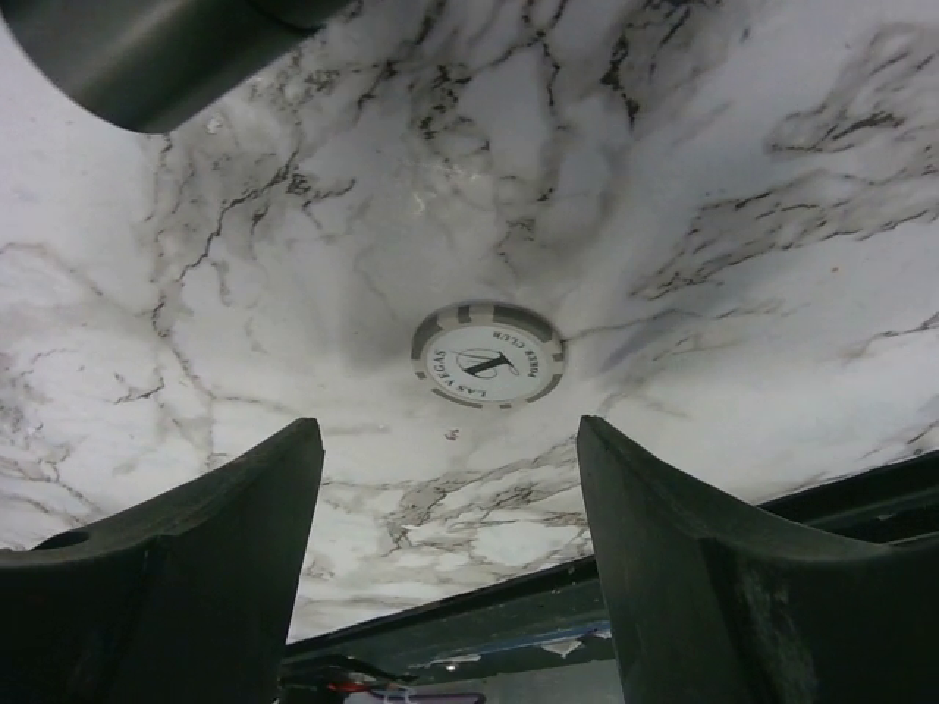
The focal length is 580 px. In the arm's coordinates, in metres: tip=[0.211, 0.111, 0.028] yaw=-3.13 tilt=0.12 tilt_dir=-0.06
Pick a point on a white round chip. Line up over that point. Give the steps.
White round chip: pixel (490, 354)
Where the gripper would land: (459, 377)
Gap right in the picture ≈ 0.009 m
Gap up in the picture ≈ 0.012 m
Picture right, in the arm's axes = (cos(yaw), sin(yaw)) = (cos(-3.13), sin(-3.13)) = (-1.000, -0.012)
Picture up, in the arm's axes = (-sin(yaw), cos(yaw)) = (0.012, -1.000)
Move = gap right × picture right + gap up × picture up = 0.009 × (-1.000, -0.012) + 0.012 × (0.012, -1.000) = (-0.009, -0.012) m
Goal = tip + move = (0.211, 0.111) + (-0.009, -0.012) = (0.202, 0.099) m
Distance to move = √((-0.009)² + (-0.012)²) = 0.015 m
Lined up before moving (within 0.02 m)? 0.015 < 0.02, so yes
